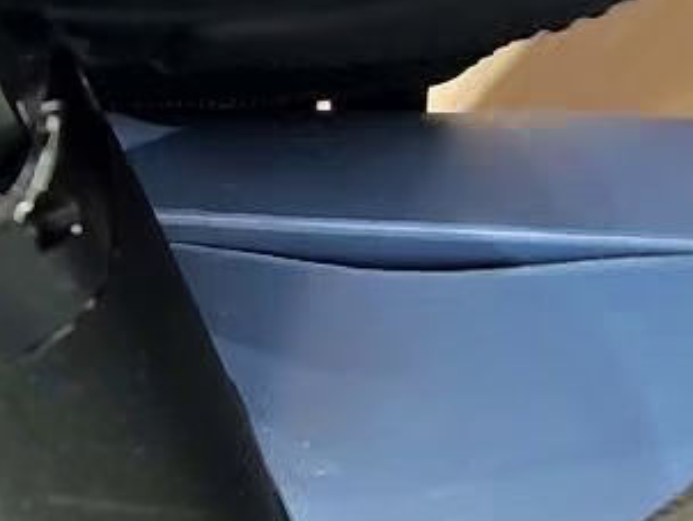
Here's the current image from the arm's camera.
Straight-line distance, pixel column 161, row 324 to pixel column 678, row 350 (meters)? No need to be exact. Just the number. 0.08
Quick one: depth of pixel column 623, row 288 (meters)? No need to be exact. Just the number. 0.10
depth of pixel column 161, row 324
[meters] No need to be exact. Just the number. 0.06
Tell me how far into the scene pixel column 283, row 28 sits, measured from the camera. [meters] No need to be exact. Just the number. 0.06
